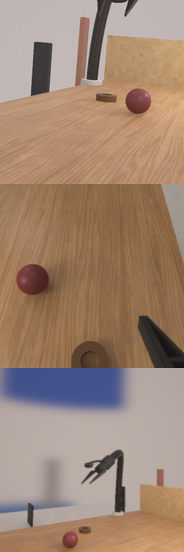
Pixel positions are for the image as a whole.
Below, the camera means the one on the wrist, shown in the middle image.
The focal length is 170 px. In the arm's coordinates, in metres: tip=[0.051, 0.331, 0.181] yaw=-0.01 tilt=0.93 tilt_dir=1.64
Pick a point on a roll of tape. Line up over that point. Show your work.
Roll of tape: pixel (78, 359)
Spot straight below the gripper: (93, 361)
Offset right in the picture: about -0.025 m
Offset up in the picture: about 0.001 m
Picture right, in the arm's axes = (cos(yaw), sin(yaw)) = (cos(-0.01), sin(-0.01)) = (1.000, -0.010)
Picture up, in the arm's axes = (-sin(yaw), cos(yaw)) = (0.010, 1.000)
Move = offset right * picture right + offset up * picture up = -0.025 * (1.000, -0.010) + 0.001 * (0.010, 1.000) = (-0.025, 0.001) m
New position = tip + move = (0.051, 0.331) + (-0.025, 0.001) = (0.026, 0.332) m
Distance to move = sqrt((-0.025)^2 + 0.001^2) = 0.025 m
Lined up before the move (within 0.02 m)? 0.025 >= 0.02, so no
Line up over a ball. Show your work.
Ball: pixel (32, 279)
Spot straight below the gripper: (93, 361)
Offset right in the picture: about -0.114 m
Offset up in the picture: about 0.139 m
Picture right, in the arm's axes = (cos(yaw), sin(yaw)) = (cos(-0.01), sin(-0.01)) = (1.000, -0.010)
Picture up, in the arm's axes = (-sin(yaw), cos(yaw)) = (0.010, 1.000)
Move = offset right * picture right + offset up * picture up = -0.114 * (1.000, -0.010) + 0.139 * (0.010, 1.000) = (-0.113, 0.140) m
New position = tip + move = (0.051, 0.331) + (-0.113, 0.140) = (-0.062, 0.471) m
Distance to move = sqrt((-0.113)^2 + 0.140^2) = 0.180 m
Lined up before the move (within 0.02 m)? 0.180 >= 0.02, so no
